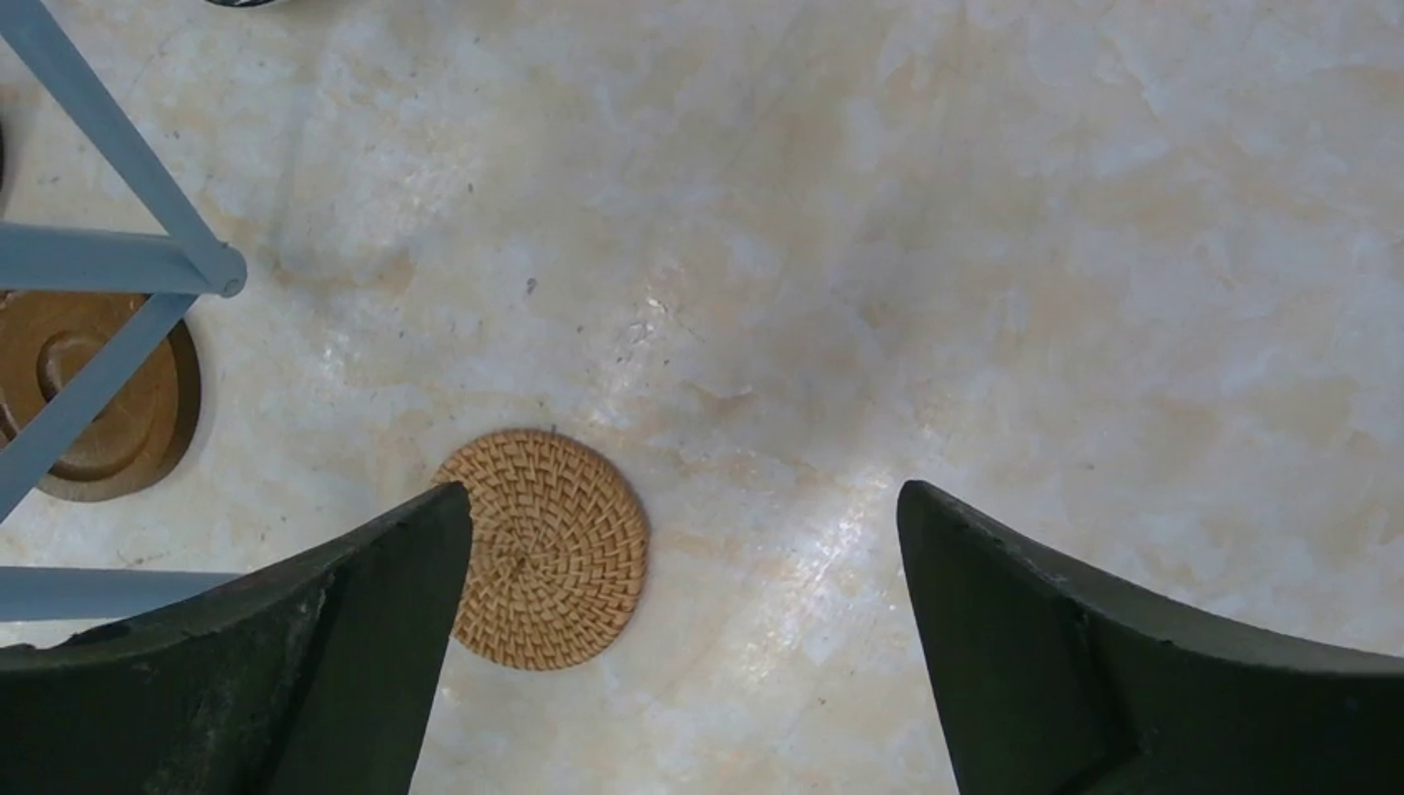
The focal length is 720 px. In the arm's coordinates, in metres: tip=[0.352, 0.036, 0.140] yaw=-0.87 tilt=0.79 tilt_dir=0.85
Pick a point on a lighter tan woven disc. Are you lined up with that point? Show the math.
Lighter tan woven disc: pixel (553, 588)
Where the gripper would land, going straight down: (738, 429)
Gap right in the picture: about -0.073 m
Gap up in the picture: about -0.067 m
Picture right, in the arm's axes = (cos(yaw), sin(yaw)) = (cos(-0.87), sin(-0.87)) = (0.645, -0.764)
Picture up, in the arm's axes = (-sin(yaw), cos(yaw)) = (0.764, 0.645)
Move = gap right * picture right + gap up * picture up = -0.073 * (0.645, -0.764) + (-0.067) * (0.764, 0.645) = (-0.098, 0.013) m
Goal = tip + move = (0.352, 0.036) + (-0.098, 0.013) = (0.254, 0.049) m
Length of the move = sqrt((-0.098)^2 + 0.013^2) = 0.099 m
Lined up (within 0.02 m)? 0.099 >= 0.02, so no
